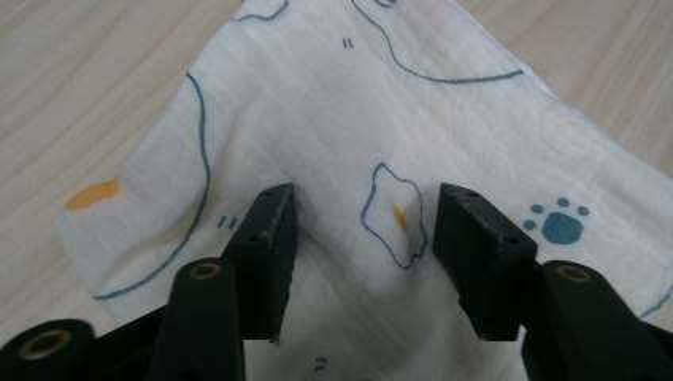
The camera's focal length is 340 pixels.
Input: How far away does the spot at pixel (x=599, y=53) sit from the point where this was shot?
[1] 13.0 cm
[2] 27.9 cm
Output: 1
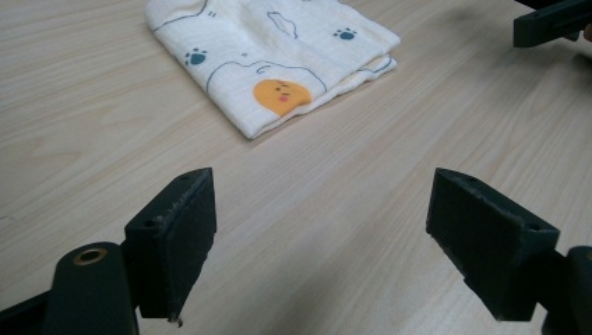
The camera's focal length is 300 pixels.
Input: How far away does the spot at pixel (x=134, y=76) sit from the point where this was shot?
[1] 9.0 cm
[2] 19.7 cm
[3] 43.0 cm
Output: 2
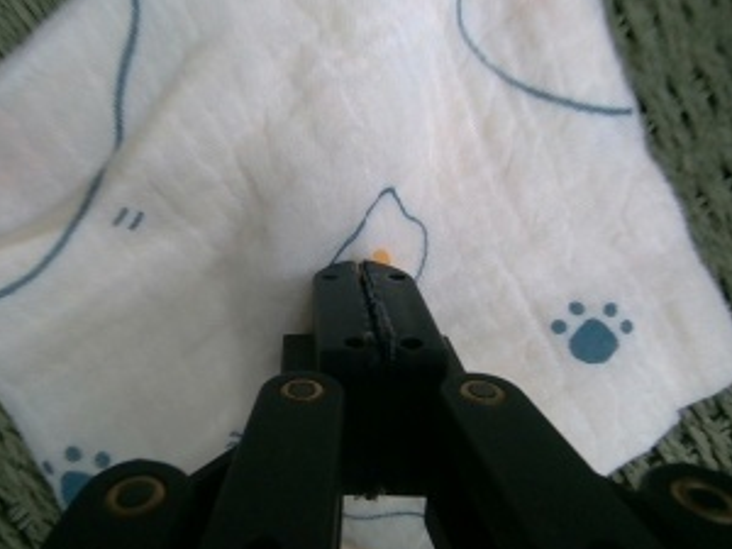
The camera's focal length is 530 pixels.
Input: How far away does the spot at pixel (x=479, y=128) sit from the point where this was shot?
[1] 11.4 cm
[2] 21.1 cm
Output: 1
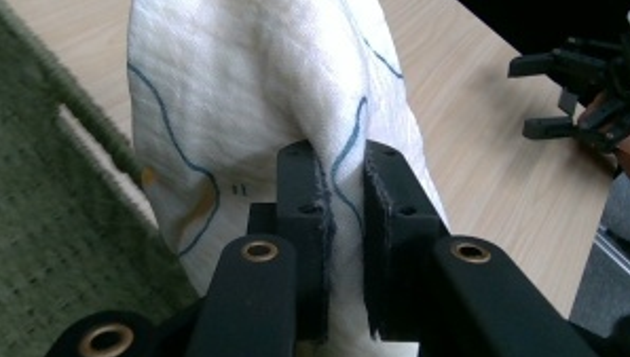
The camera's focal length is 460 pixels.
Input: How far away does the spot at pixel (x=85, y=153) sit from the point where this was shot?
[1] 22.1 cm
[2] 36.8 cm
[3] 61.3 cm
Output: 1
